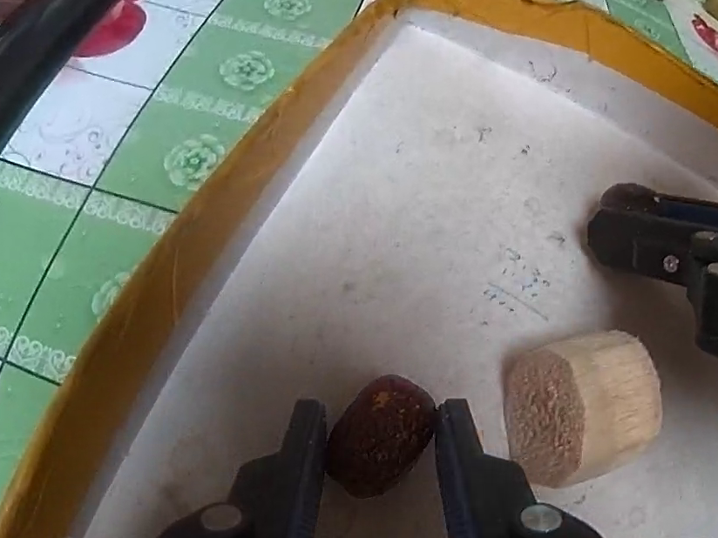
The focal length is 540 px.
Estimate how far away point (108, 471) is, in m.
0.105
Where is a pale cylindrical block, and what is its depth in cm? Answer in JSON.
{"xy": [583, 410], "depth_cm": 11.4}
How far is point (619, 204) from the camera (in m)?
0.165
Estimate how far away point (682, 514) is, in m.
0.134
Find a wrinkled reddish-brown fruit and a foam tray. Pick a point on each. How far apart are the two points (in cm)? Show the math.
Wrinkled reddish-brown fruit: at (382, 433), depth ≈ 11.7 cm
Foam tray: at (474, 166), depth ≈ 18.1 cm
Offset across the image ≈ 8.0 cm
Depth offset = 18.1 − 11.7 = 6.4 cm
Distance = √(offset across the image² + depth offset²) = √(8.0² + 6.4²) = 10.2 cm
